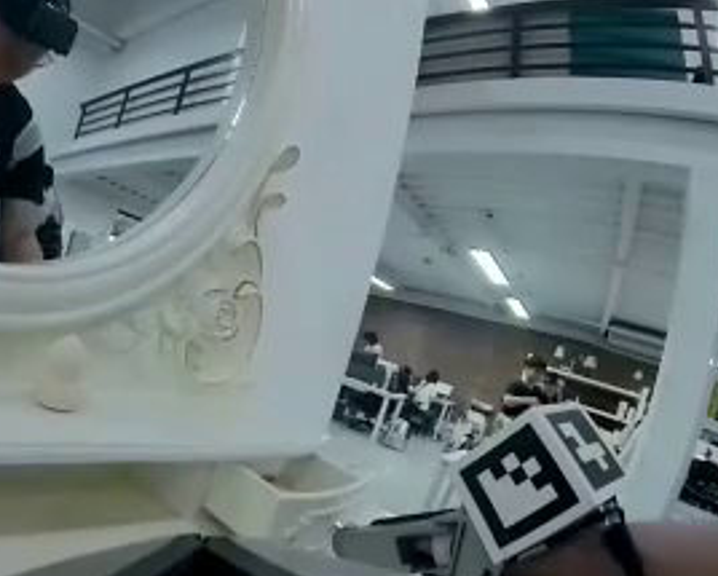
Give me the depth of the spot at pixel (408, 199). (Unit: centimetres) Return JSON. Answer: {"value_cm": 415.6}
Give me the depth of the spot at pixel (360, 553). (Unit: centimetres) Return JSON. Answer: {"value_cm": 27.1}
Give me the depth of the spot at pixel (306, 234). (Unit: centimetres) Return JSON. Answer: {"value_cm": 57.5}
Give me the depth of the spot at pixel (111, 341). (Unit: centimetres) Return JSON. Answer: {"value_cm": 31.6}
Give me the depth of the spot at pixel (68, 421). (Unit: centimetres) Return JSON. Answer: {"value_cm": 22.6}
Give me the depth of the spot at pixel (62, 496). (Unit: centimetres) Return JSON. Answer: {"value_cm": 24.6}
